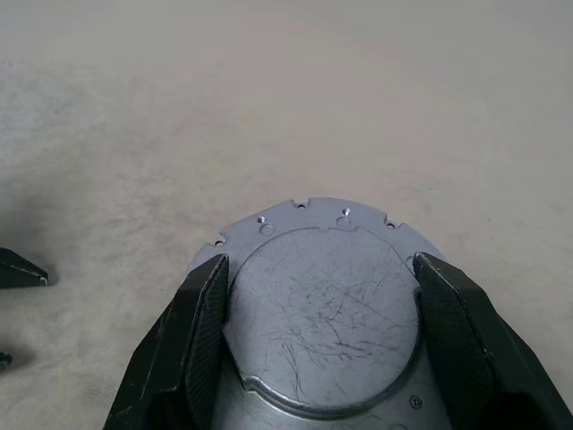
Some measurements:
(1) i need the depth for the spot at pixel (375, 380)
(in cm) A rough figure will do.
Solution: 8 cm.
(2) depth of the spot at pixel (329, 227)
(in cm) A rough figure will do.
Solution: 11 cm.
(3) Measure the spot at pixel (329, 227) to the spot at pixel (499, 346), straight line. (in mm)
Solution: 56 mm.
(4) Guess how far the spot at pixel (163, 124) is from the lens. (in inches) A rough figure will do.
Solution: 8 in.
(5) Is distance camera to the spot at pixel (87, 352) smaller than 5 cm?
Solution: No.
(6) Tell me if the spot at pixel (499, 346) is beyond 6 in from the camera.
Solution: No.
